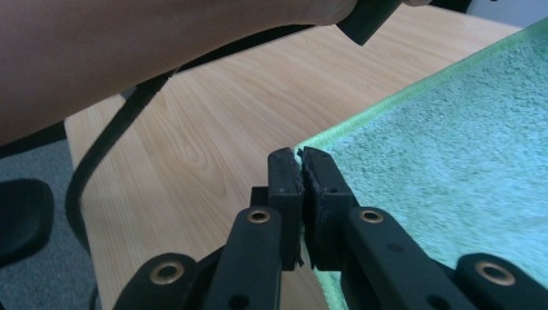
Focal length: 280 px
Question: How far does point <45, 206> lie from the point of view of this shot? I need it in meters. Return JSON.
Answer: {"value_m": 0.25}

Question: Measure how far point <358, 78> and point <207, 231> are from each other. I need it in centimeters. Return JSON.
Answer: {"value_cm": 25}

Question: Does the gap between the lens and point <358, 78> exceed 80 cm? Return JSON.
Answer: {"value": false}

